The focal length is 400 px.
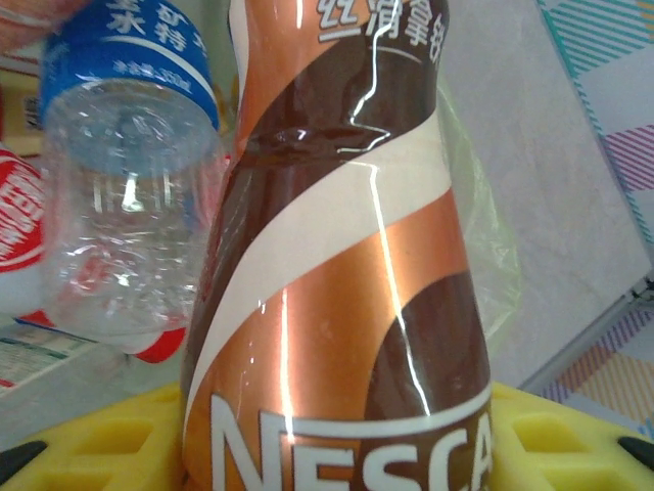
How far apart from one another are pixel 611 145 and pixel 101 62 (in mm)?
604

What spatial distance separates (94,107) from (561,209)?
52.9 cm

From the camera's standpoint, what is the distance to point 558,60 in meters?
0.488

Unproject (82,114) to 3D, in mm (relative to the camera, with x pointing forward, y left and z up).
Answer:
(129, 78, 43)

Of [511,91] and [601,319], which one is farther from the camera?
[601,319]

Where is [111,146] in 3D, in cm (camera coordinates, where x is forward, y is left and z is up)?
(12.9, 6.8, 3.2)

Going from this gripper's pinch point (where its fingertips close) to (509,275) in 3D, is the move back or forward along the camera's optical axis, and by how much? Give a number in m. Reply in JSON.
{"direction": "forward", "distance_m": 0.041}

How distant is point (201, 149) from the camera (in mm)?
146

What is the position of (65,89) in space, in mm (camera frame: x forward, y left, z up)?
(131, 85, 52)

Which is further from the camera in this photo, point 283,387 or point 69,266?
point 69,266

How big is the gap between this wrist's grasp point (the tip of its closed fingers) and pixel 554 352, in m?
0.526

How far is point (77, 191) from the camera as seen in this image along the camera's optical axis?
127 millimetres

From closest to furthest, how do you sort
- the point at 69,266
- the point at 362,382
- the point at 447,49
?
the point at 362,382 → the point at 69,266 → the point at 447,49

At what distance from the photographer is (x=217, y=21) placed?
204 mm

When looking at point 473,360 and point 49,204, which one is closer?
point 473,360

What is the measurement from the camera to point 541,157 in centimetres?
48.9

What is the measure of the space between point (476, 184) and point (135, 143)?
0.112m

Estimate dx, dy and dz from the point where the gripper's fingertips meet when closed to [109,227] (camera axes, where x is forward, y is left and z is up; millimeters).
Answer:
(36, 70, 41)

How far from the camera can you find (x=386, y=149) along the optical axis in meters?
0.059

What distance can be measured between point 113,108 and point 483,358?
0.131m

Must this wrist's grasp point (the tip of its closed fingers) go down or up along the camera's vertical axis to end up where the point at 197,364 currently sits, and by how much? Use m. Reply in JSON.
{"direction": "up", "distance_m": 0.018}

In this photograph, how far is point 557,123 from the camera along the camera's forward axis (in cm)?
49.2

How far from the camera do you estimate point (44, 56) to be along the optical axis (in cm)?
14.1

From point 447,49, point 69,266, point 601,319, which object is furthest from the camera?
point 601,319

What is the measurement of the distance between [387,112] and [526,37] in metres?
0.526

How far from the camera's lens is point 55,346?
0.560 ft

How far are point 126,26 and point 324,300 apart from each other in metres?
0.139
